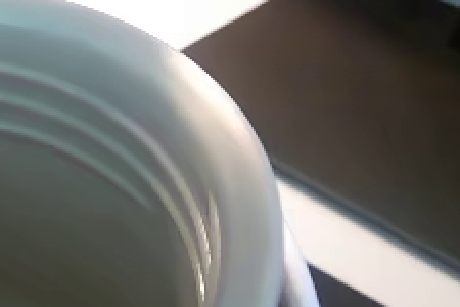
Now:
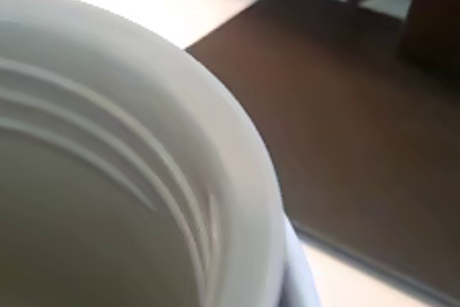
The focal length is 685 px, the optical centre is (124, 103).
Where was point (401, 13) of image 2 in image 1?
[456, 1]
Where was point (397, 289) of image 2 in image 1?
[443, 278]
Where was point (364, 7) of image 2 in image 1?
out of view
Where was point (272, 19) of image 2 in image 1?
out of view
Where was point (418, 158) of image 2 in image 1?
out of view
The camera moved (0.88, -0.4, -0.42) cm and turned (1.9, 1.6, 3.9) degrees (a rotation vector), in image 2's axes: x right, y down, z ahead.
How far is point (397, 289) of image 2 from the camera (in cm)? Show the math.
Same point in image 1: (443, 278)
Lens distortion: small
With the camera's turn undone = (443, 278) rotated by (-1.9, -1.6, -3.9) degrees = (434, 279)
Shift in x = 434 − 397 = 37 px
Pixels from centre = 434 − 124 = 310 px
Depth = (focal length × move right − pixels from centre × move ahead) ÷ shift = (685 × 0.88 − 310 × (-0.42)) ÷ 37 = (602.8 − (-130.2)) ÷ 37 = 733 ÷ 37 = 19.8 cm
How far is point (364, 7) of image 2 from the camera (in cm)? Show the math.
Same point in image 1: out of view, so can't triangulate
Depth by eye ≈ 34.8 cm
